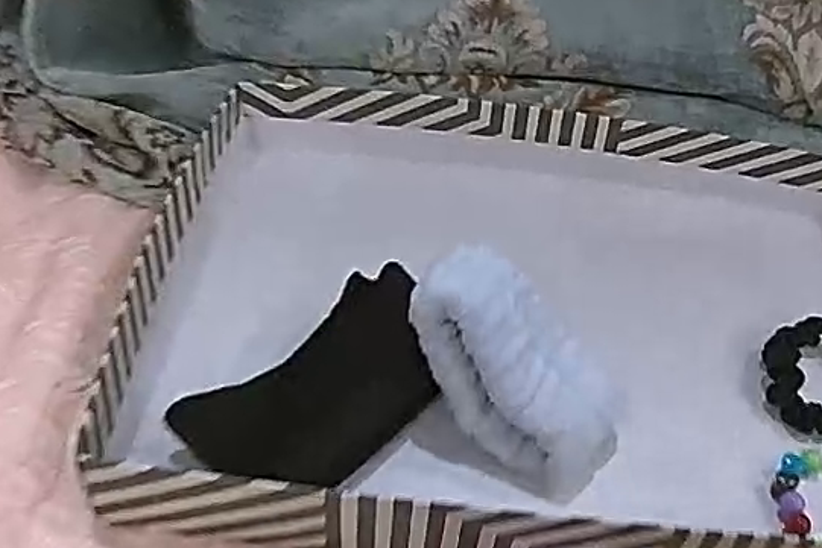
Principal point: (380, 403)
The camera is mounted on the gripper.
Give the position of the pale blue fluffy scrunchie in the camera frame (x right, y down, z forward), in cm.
(4.4, -0.4, 29.9)
